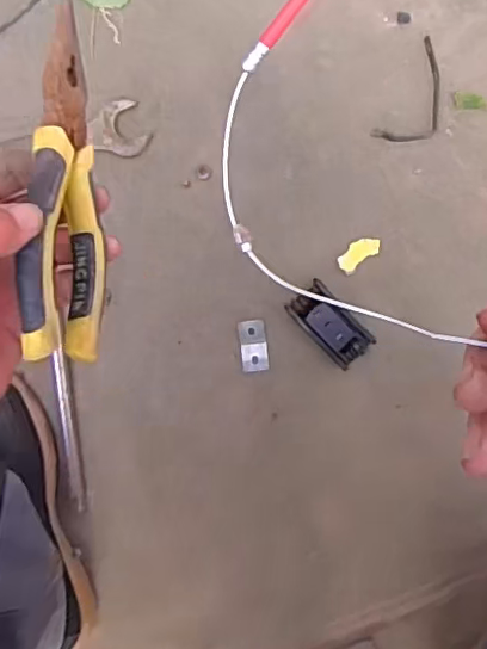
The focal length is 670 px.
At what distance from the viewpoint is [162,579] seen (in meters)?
0.717

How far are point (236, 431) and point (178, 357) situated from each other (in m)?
0.094

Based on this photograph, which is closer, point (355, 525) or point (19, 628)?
point (19, 628)

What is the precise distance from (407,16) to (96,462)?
0.551 m

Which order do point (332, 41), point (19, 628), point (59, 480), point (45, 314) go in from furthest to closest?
point (59, 480) > point (332, 41) > point (19, 628) > point (45, 314)

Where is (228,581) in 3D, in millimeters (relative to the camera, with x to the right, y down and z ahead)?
(-11, 243, 710)

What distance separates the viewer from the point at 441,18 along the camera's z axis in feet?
2.095

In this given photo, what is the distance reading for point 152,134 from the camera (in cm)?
67.1

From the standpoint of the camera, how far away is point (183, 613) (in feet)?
2.354

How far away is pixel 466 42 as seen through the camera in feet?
2.096

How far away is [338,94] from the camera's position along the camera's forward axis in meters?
0.653

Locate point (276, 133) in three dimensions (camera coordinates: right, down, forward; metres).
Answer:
(0.034, -0.200, 0.674)

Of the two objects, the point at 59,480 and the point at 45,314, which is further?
the point at 59,480

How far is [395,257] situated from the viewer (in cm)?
66.7

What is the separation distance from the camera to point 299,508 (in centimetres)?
69.9

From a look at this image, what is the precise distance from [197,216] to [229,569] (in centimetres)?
34.8

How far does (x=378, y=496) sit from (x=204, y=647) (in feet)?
0.723

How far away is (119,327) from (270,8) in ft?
1.193

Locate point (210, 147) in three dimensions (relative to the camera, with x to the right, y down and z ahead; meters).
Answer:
(-0.034, -0.185, 0.679)

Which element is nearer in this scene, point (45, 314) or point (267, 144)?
point (45, 314)

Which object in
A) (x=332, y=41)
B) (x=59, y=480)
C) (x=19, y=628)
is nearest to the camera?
(x=19, y=628)

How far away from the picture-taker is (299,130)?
0.669 m

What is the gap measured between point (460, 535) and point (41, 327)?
1.682 feet
